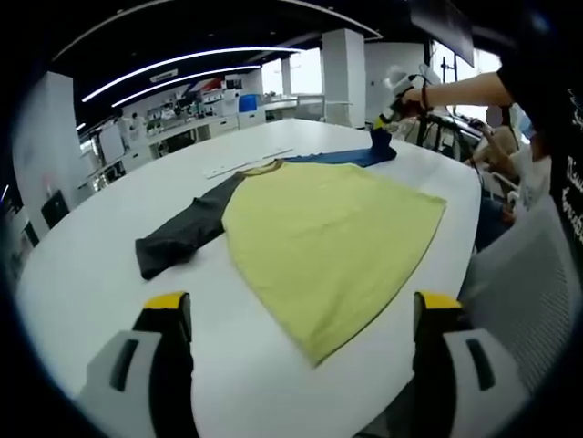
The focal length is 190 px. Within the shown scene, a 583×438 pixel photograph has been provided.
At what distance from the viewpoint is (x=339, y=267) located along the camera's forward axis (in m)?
0.228

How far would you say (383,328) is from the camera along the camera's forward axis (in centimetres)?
15.9

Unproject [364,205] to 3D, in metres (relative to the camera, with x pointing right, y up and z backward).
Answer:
(0.116, 0.017, -0.331)

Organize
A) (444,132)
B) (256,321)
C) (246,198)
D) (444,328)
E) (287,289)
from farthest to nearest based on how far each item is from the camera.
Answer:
(444,132) → (246,198) → (287,289) → (256,321) → (444,328)

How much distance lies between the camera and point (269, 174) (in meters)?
0.454

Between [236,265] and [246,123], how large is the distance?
247.5 cm

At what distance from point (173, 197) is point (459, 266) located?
61.0 centimetres

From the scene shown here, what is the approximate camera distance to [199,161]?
625mm

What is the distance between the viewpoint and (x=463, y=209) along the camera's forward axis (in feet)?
0.992

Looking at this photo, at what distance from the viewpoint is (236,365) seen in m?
0.136

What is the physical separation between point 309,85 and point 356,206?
643.7 cm

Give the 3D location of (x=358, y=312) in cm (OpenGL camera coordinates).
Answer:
(6.2, -10.2, -17.8)

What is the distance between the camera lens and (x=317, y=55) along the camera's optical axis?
4.414m

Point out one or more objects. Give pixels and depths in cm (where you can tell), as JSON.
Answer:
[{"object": "white table", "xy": [82, 264]}, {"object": "garment", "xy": [327, 241], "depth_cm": 26.7}]

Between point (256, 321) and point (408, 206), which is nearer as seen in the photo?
point (256, 321)

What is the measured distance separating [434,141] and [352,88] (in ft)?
9.873

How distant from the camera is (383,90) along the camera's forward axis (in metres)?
3.956

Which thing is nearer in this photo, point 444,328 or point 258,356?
point 444,328
